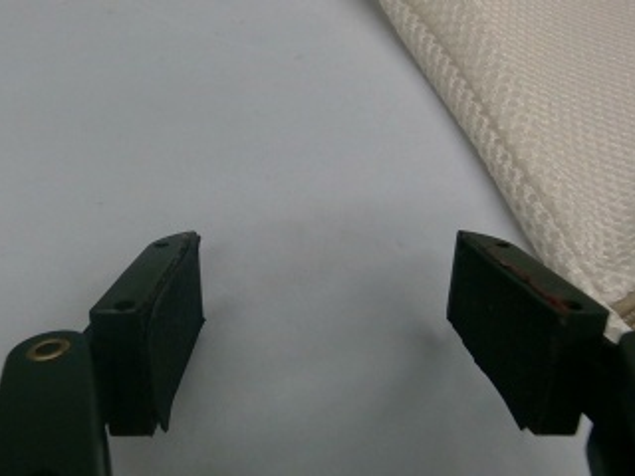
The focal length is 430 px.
The distance between the lens and the point at (36, 179) is 12.3 centimeters.
Of the point at (288, 221) and the point at (260, 363), the one sitting further away is the point at (288, 221).
The vector from the point at (36, 179) to the point at (437, 86) has a length of 14.1 centimeters.
The depth of the point at (10, 336) is 9.9 centimeters.
The point at (10, 336) and the point at (288, 221) are 7.8 centimeters apart.
Between the point at (292, 356) and the point at (437, 86), the more distant from the lens is the point at (437, 86).
Taking depth into account, the point at (292, 356) and the point at (260, 363) are 0.8 centimeters apart.
The point at (165, 68) sits 15.5 centimeters from the camera.
